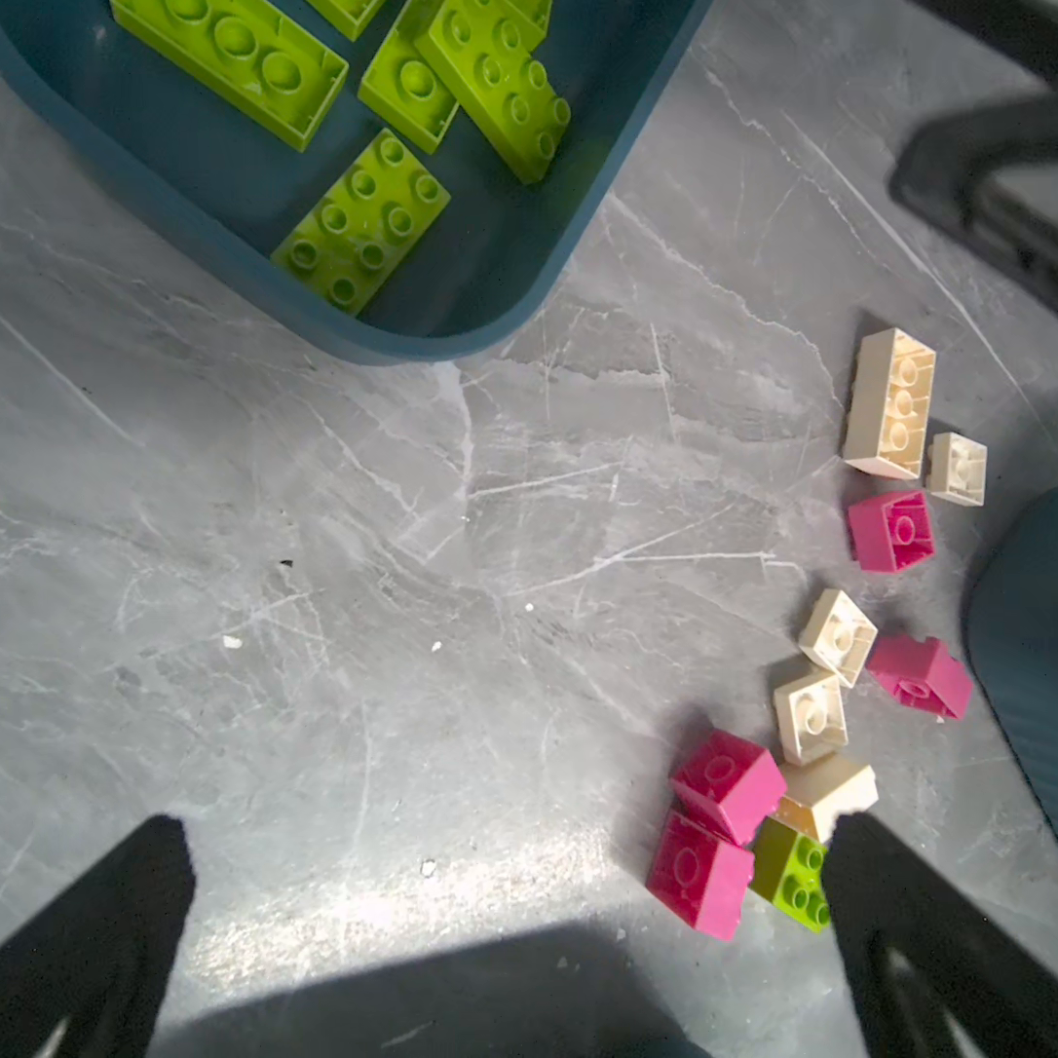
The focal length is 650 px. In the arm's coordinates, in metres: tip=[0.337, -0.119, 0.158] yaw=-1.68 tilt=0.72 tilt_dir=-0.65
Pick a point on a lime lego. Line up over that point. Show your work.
Lime lego: pixel (792, 871)
Where the gripper would land: (339, 694)
Gap right in the image ≈ 0.189 m
Gap up in the image ≈ -0.081 m
Image right, in the arm's axes = (cos(yaw), sin(yaw)) = (cos(-1.68), sin(-1.68)) = (-0.109, -0.994)
Image up, in the arm's axes = (-sin(yaw), cos(yaw)) = (0.994, -0.109)
Move = gap right · image right + gap up · image up = 0.189 · (-0.109, -0.994) + (-0.081) · (0.994, -0.109) = (-0.101, -0.179) m
Target = tip + move = (0.337, -0.119) + (-0.101, -0.179) = (0.236, -0.298) m
Length of the move = √((-0.101)² + (-0.179)²) = 0.206 m
Lined up before moving (within 0.02 m)? 0.206 ≥ 0.02, so no
